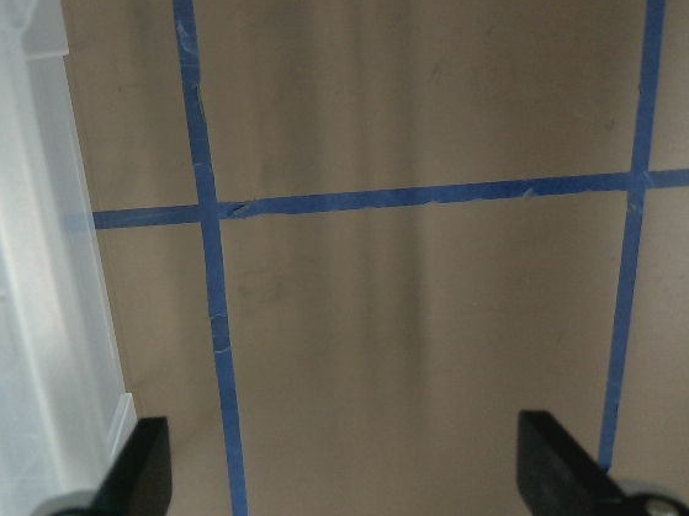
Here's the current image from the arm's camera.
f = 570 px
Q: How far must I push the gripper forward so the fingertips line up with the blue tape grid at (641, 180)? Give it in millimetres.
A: 165 millimetres
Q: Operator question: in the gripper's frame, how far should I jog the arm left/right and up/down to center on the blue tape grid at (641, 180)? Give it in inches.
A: 7.0 inches right; 2.4 inches up
